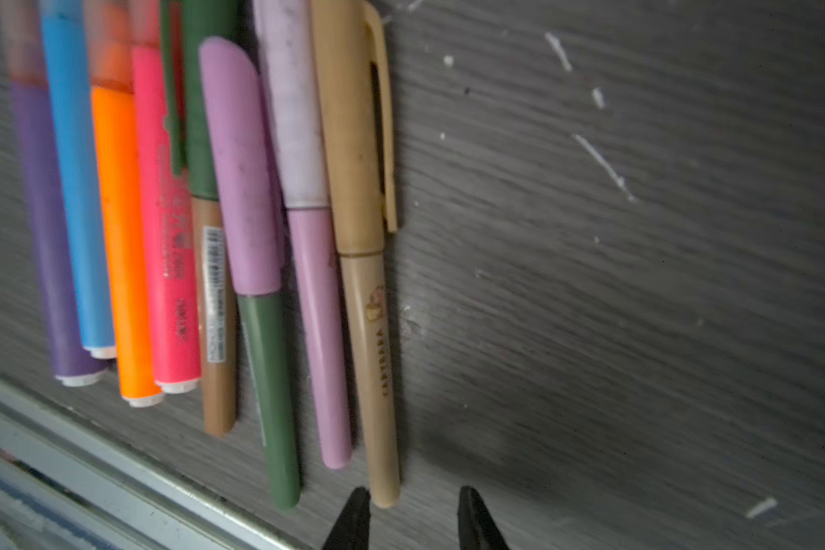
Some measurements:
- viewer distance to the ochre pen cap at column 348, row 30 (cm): 7.7
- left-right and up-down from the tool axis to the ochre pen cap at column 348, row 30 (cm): left by 1.8, then up by 10.6
